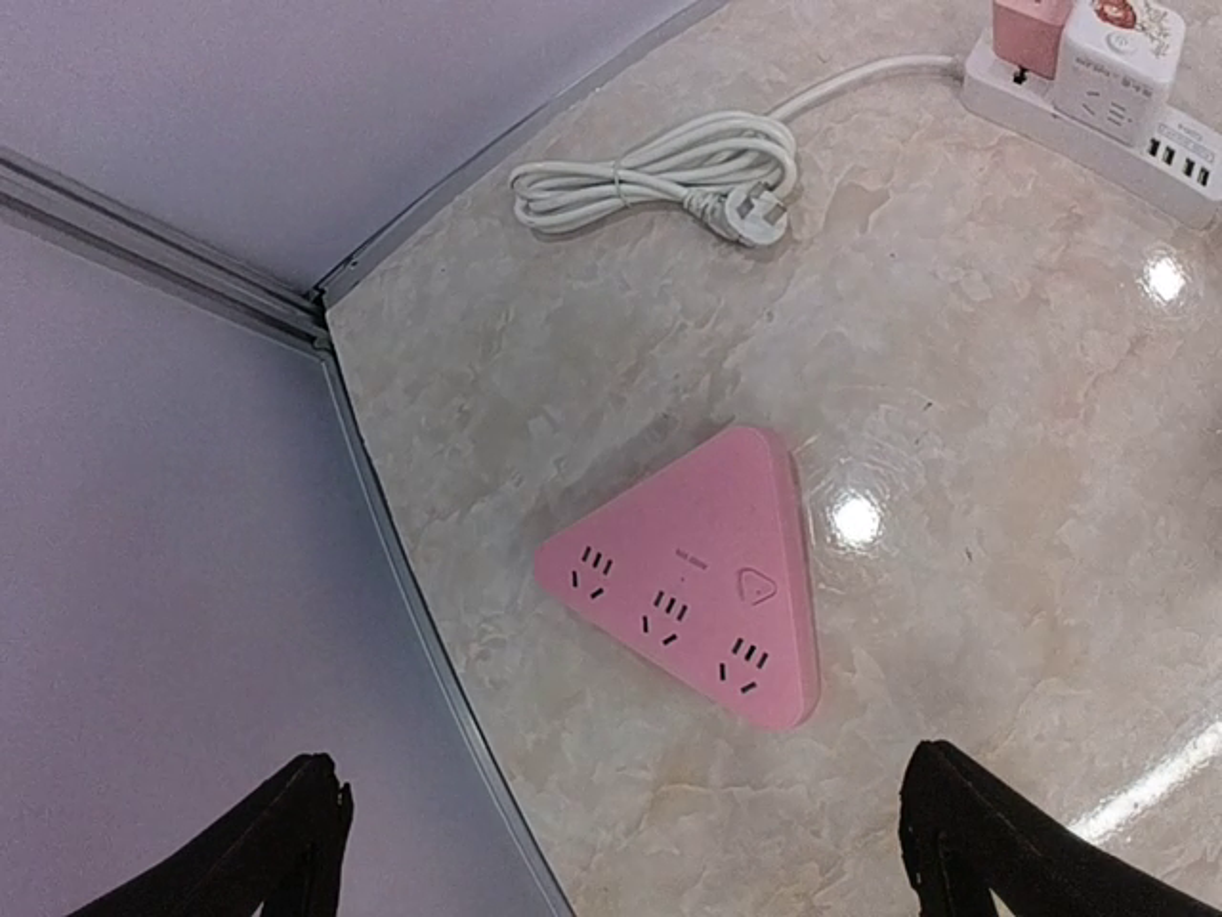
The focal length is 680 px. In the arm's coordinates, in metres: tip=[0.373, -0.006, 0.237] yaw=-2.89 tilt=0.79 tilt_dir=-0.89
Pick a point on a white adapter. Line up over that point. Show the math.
White adapter: at (1121, 46)
Where the gripper would land: (797, 680)
Offset right in the image ≈ 0.194 m
Offset up in the image ≈ 0.249 m
Image right, in the arm's axes = (cos(yaw), sin(yaw)) = (cos(-2.89), sin(-2.89)) = (-0.969, -0.249)
Image up, in the arm's axes = (-sin(yaw), cos(yaw)) = (0.249, -0.969)
Move = offset right * image right + offset up * image up = 0.194 * (-0.969, -0.249) + 0.249 * (0.249, -0.969) = (-0.126, -0.290) m
Goal = tip + move = (0.373, -0.006) + (-0.126, -0.290) = (0.247, -0.296) m
Length of the move = sqrt((-0.126)^2 + (-0.290)^2) = 0.316 m
Already lined up (within 0.02 m)? 0.316 >= 0.02, so no
